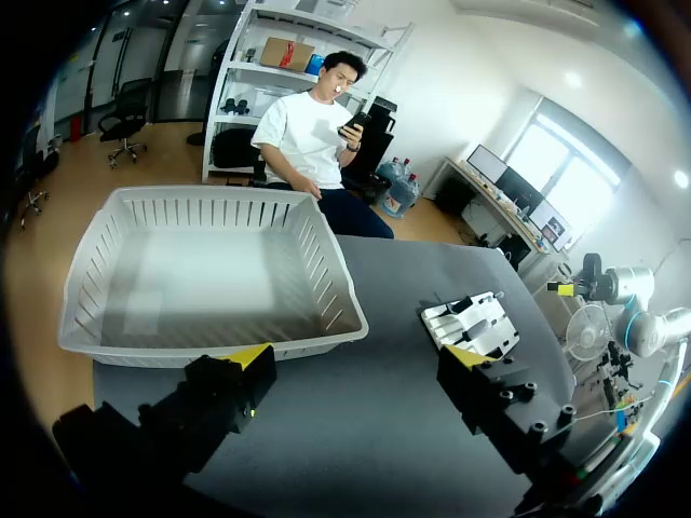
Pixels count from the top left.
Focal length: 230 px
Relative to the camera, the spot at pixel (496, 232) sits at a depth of 272 cm.
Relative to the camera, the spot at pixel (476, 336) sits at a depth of 34 cm.
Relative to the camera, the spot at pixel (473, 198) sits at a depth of 303 cm.
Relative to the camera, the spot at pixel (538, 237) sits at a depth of 189 cm.
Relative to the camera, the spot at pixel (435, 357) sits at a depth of 32 cm.
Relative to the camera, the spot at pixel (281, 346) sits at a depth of 18 cm.
